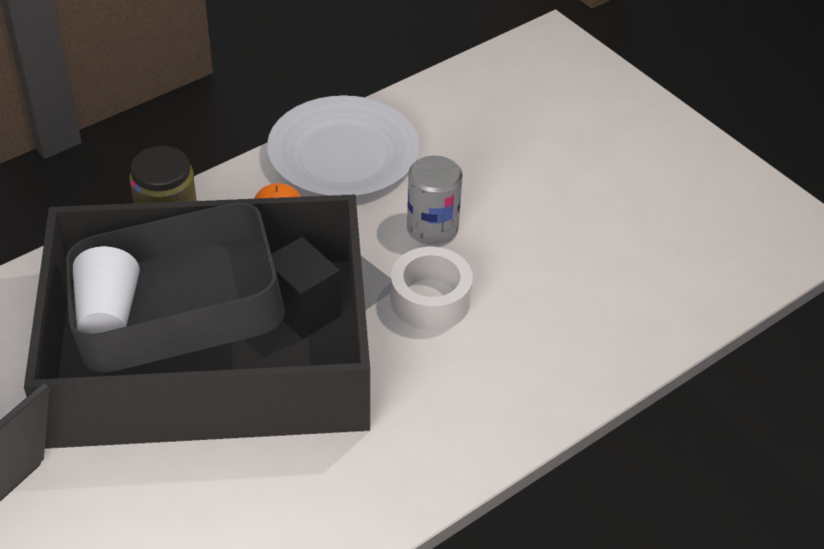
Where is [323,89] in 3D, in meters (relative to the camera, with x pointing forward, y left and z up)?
(3.425, 0.226, 0.470)

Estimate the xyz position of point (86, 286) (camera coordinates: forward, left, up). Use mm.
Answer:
(1618, 391, -15)

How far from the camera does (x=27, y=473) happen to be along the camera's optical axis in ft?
5.254

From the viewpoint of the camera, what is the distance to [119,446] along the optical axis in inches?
64.76

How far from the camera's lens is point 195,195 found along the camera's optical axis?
1881 millimetres

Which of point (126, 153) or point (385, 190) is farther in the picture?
point (126, 153)

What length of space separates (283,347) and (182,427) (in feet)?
0.617

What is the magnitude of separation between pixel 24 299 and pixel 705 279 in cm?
92.6

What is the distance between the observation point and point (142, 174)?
5.991ft

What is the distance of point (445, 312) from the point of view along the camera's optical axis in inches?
69.46

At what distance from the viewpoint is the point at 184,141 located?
10.752 feet

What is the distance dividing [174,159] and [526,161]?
52.6cm

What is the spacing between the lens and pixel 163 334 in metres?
1.582

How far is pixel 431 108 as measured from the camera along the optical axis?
6.889 feet

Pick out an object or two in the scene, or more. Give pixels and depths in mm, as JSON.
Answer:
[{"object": "bin", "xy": [184, 281], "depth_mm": 1716}]

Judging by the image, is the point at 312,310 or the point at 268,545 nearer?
the point at 268,545

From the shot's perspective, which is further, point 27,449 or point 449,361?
point 449,361

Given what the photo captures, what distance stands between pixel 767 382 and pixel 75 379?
1.683 m
